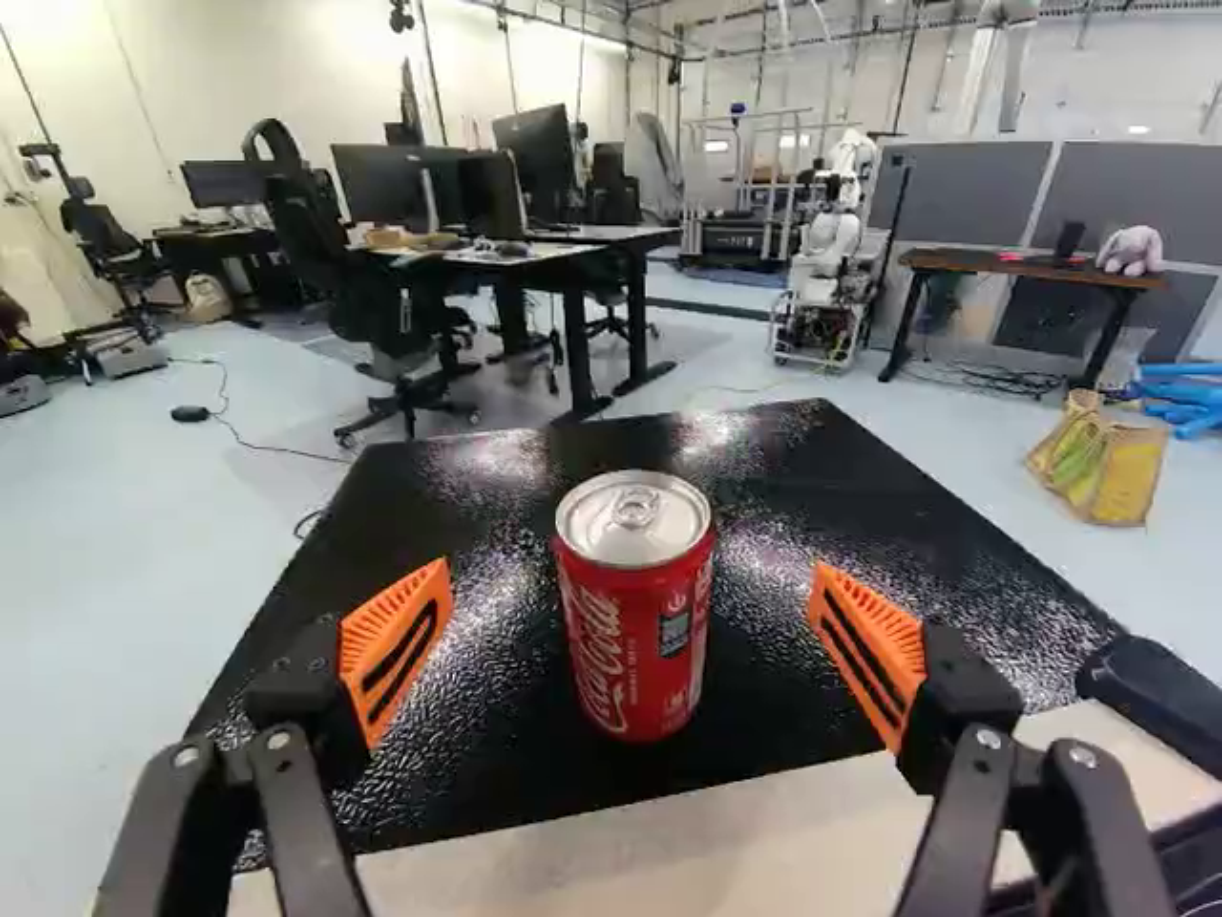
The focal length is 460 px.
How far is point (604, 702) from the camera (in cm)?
18.5
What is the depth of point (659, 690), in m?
0.17
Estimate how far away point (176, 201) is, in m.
4.00
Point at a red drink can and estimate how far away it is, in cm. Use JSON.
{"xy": [632, 621], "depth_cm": 15.2}
